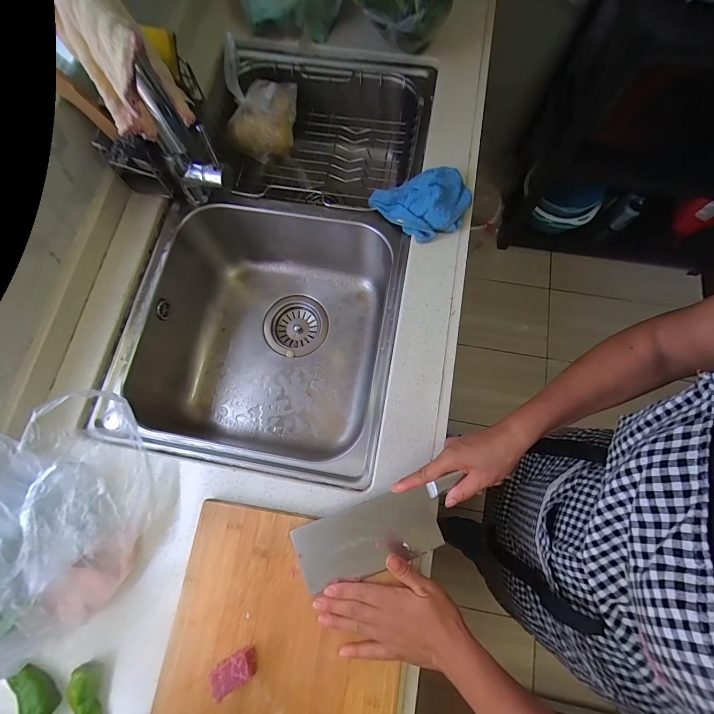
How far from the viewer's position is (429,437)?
19.28 inches

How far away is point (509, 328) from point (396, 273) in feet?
3.391

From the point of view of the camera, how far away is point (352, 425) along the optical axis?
2.198 feet

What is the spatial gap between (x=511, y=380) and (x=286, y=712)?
1.261m

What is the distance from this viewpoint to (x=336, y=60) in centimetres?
80.6

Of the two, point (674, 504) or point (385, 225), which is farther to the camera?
point (385, 225)

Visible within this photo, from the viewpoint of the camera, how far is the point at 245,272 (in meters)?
0.782

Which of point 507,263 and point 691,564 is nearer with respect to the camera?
point 691,564

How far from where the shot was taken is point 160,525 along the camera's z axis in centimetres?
47.0

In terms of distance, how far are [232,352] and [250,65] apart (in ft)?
2.166

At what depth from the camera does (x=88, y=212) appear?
21.96 inches

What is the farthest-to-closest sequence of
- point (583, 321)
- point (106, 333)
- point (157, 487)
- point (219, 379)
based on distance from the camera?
1. point (583, 321)
2. point (219, 379)
3. point (106, 333)
4. point (157, 487)

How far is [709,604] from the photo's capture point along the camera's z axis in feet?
0.629

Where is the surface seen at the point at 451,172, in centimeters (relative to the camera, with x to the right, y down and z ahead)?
(15.9, -31.1, 58.2)

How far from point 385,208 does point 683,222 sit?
1.537 meters

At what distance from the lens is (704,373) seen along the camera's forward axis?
0.245 m

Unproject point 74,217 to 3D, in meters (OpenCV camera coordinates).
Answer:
(-0.443, -0.219, 0.544)

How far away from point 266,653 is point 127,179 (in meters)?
0.749

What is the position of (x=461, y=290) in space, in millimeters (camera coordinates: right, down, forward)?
(165, -105, 551)

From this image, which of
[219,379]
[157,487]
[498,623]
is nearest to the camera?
[157,487]

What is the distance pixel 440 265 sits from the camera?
0.558 metres

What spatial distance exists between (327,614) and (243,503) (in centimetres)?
17.1

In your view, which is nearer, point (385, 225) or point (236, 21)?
point (385, 225)
